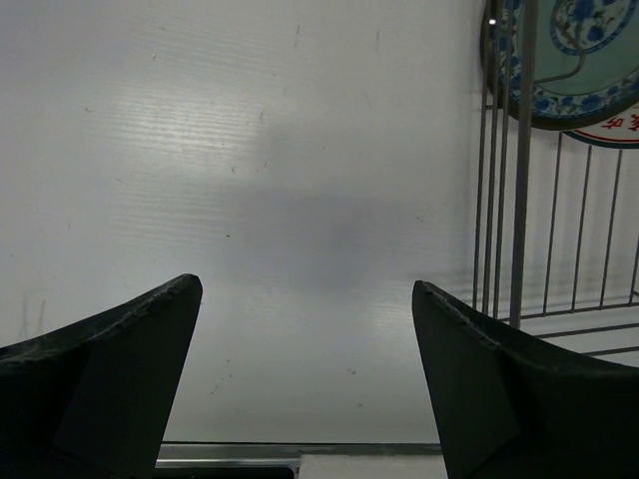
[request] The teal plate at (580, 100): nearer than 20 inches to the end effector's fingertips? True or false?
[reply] true
